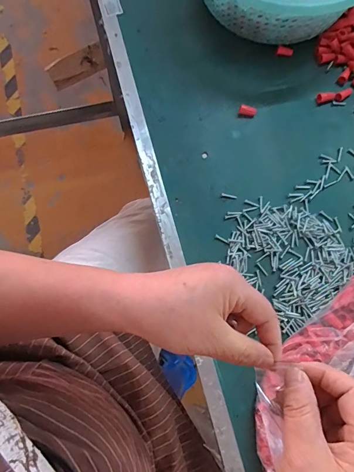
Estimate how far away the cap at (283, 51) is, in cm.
48.0
